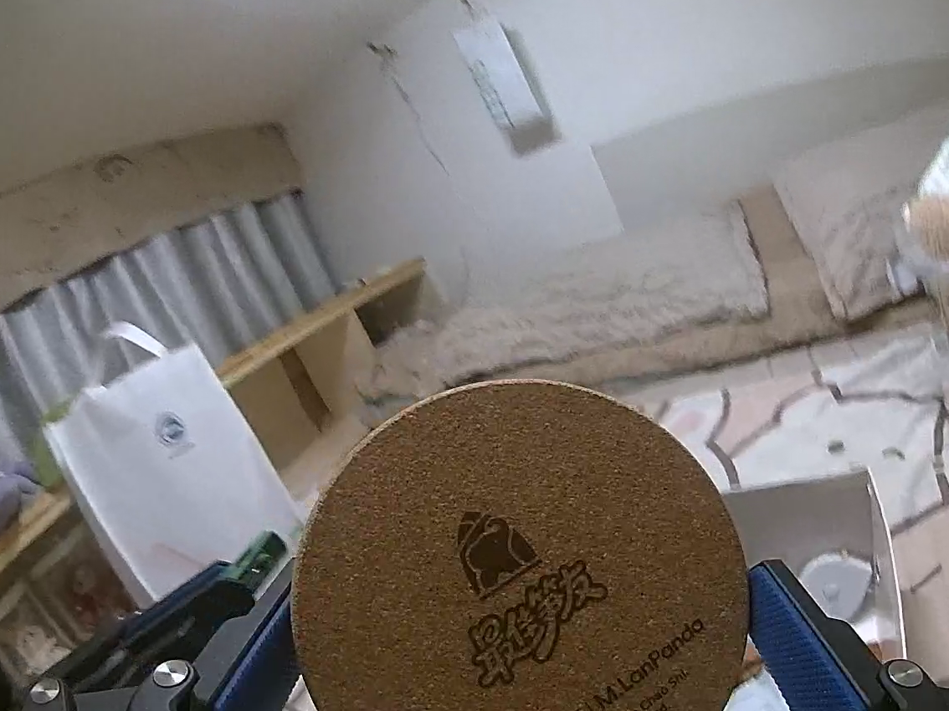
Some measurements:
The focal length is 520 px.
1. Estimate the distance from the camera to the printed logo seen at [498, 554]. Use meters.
approximately 0.094 m
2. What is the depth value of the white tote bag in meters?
approximately 0.506 m
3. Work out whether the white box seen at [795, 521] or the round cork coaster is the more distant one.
the white box
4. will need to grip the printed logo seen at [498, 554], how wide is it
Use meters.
approximately 0.012 m
